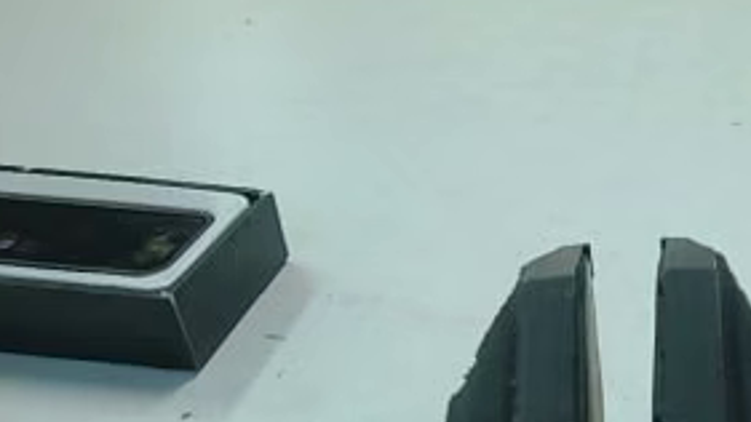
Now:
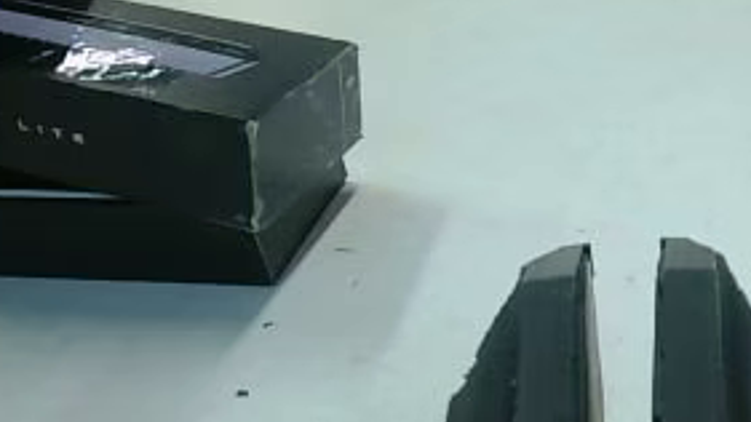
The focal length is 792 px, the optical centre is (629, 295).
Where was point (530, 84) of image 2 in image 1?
[483, 166]
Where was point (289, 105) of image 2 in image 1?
moved
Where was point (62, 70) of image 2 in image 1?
moved
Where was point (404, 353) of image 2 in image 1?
out of view
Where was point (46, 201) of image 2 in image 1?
out of view
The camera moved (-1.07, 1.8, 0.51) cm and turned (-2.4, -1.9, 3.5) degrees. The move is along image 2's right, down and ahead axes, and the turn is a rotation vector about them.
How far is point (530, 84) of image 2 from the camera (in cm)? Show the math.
In image 1: (483, 166)
Lens distortion: small
Corrected for the turn = (483, 166) rotated by (2.4, 1.9, -3.5) degrees = (500, 141)
Shift in y = 141 - 84 = 57 px
Pixels from centre = 141 - 295 = -154 px
Depth = (focal length · move down - pixels from centre · move ahead) / shift = (792 · 1.8 - (-154) · 0.51) / 57 = (1425.6 - (-78.54)) / 57 = 1504.14 / 57 = 26.4 cm
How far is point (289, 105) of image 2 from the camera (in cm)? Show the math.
In image 1: it moved, so can't triangulate
Estimated depth ≈ 16.8 cm
